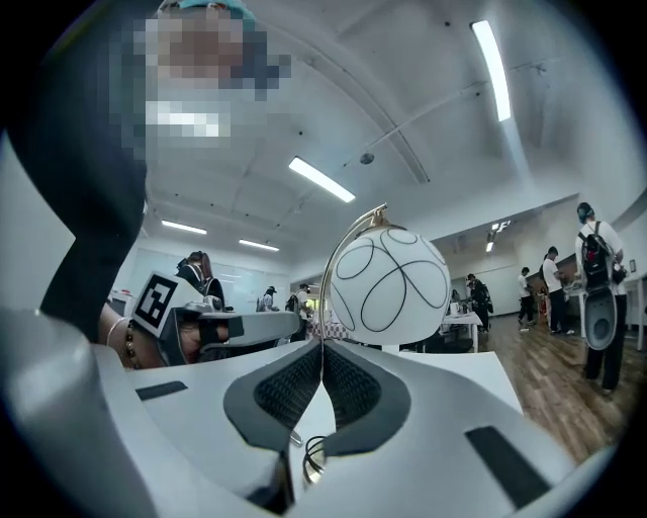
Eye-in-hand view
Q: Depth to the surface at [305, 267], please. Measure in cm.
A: The surface at [305, 267] sits about 518.6cm away.
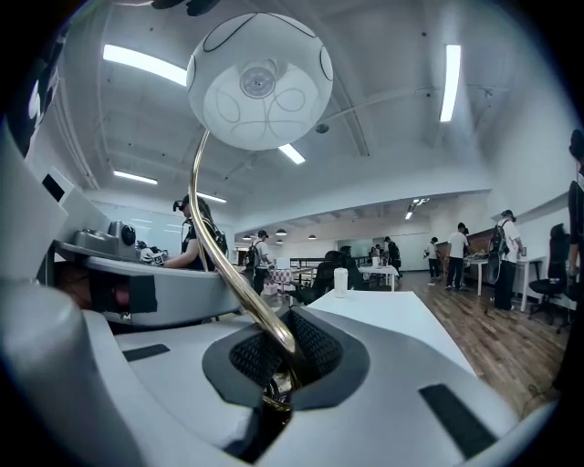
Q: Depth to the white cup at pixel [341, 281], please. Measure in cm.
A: The white cup at pixel [341, 281] sits about 80.1cm away.
